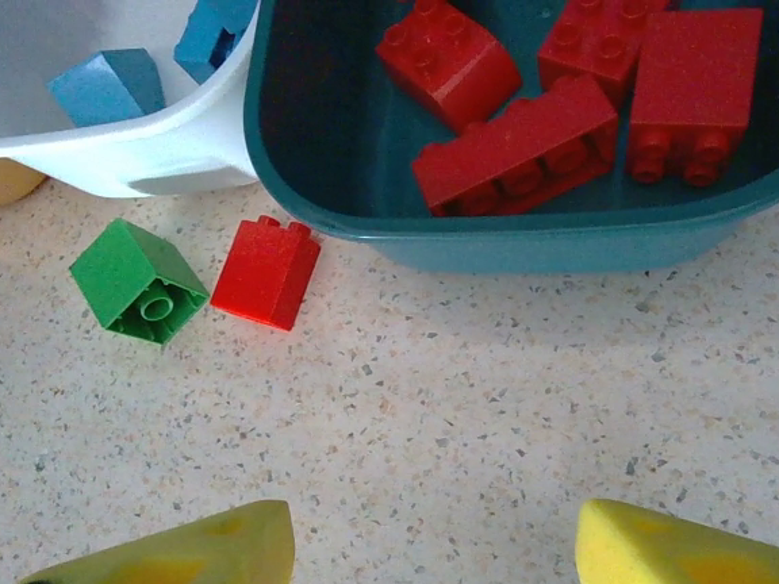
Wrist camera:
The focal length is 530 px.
The green lego seen at [142, 291] sits 0.21 m from the camera.
The camera depth at the blue lego seen at [115, 87] is 0.23 m.
By my estimate, the teal tray is 0.20 m from the camera.
